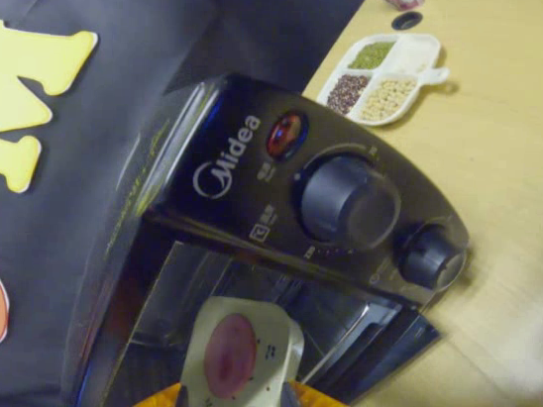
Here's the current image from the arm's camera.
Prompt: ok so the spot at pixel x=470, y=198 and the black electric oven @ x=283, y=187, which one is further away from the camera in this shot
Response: My answer is the spot at pixel x=470, y=198.

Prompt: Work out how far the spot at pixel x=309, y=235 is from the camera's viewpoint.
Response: Somewhere near 0.124 m.

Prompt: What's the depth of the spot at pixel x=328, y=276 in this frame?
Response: It's 0.139 m away.

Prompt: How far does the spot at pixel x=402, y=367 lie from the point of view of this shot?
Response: Close to 0.187 m.

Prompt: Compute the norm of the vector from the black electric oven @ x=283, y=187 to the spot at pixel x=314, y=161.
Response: My estimate is 0.016 m.

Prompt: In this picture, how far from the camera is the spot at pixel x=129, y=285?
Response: I'd estimate 0.107 m.

